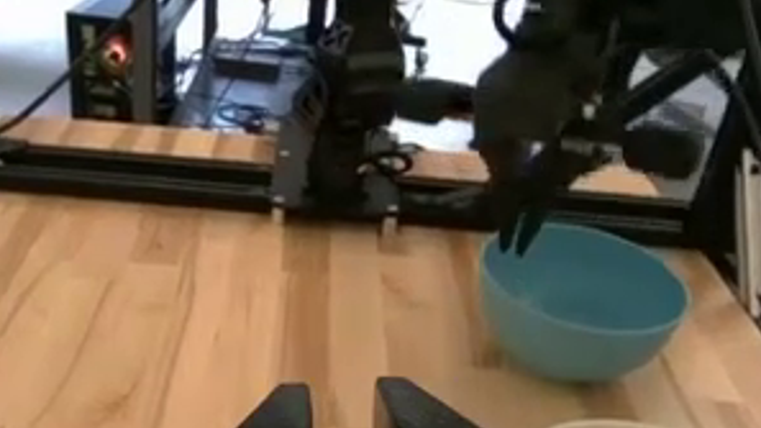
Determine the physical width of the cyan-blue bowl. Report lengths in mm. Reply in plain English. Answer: It measures about 150 mm.
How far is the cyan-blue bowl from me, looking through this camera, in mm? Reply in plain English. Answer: About 673 mm from the camera.
